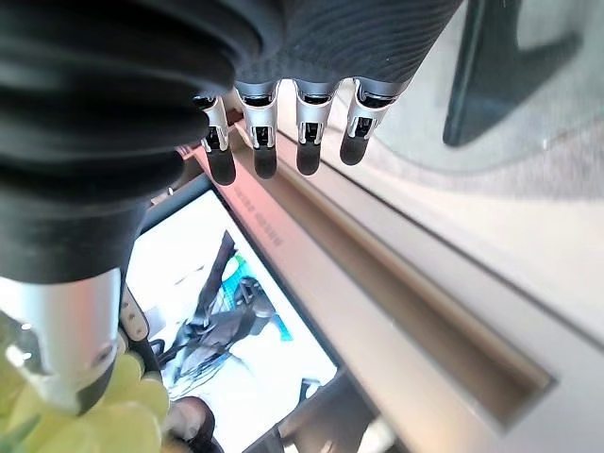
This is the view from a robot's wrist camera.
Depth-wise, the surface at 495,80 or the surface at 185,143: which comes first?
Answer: surface at 185,143
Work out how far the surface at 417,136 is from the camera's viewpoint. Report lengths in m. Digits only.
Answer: 0.705
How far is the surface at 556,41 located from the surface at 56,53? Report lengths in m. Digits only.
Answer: 0.547
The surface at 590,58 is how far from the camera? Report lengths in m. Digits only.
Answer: 0.354
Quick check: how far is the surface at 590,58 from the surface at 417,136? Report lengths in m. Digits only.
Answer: 0.358
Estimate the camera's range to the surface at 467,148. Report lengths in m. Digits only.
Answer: 0.613
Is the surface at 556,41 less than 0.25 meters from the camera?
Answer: nope
